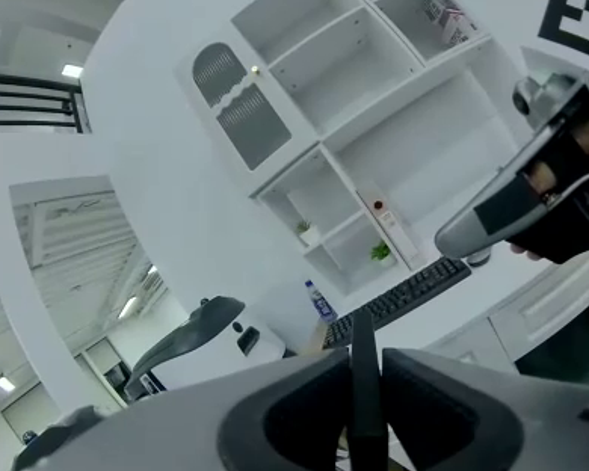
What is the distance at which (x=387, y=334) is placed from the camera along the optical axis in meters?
0.463

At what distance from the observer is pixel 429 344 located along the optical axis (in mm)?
337

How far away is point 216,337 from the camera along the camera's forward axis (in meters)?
0.892

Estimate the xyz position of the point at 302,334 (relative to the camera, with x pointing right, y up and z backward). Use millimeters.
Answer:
(29, -566, -1266)

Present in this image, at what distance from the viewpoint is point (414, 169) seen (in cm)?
82.5

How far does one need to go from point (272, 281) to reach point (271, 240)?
0.227 m

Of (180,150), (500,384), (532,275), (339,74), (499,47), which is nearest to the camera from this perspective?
(500,384)

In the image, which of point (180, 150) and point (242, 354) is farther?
point (180, 150)

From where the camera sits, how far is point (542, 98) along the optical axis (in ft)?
0.192

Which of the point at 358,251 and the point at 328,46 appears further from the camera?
the point at 358,251

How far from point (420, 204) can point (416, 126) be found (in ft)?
1.102

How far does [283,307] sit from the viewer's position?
1269mm

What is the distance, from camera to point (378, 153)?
86.6 centimetres

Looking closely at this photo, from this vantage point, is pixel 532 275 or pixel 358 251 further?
pixel 358 251

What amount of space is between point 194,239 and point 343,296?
39.24 inches

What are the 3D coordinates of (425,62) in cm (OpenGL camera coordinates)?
(36.4, 54.8, -52.1)

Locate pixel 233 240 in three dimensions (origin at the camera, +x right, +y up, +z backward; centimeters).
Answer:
(-33.6, -2.8, -129.1)

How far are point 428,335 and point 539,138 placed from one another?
1.337 ft

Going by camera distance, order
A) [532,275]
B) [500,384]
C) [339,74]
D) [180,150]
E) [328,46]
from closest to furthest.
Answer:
[500,384] < [532,275] < [328,46] < [339,74] < [180,150]

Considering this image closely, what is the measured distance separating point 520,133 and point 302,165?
886 millimetres

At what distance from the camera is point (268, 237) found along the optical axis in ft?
3.942

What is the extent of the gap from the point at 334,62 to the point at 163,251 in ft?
4.904

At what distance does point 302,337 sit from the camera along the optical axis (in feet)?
4.174
